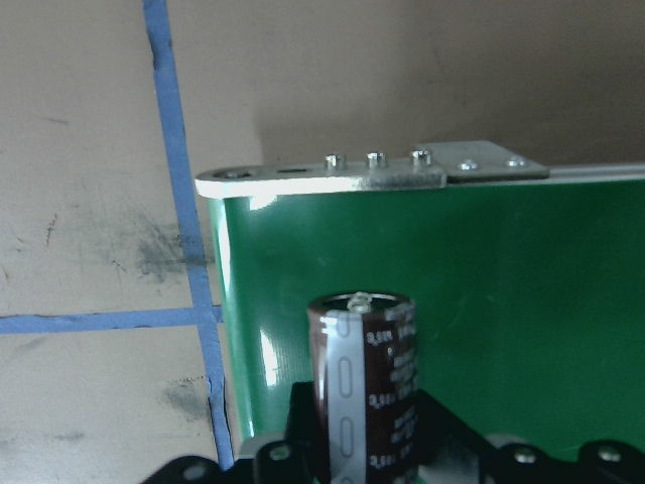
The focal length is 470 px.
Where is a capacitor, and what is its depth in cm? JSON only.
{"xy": [361, 332], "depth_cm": 11.7}
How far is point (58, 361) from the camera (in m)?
0.258
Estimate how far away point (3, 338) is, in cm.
25.4
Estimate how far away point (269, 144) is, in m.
0.216
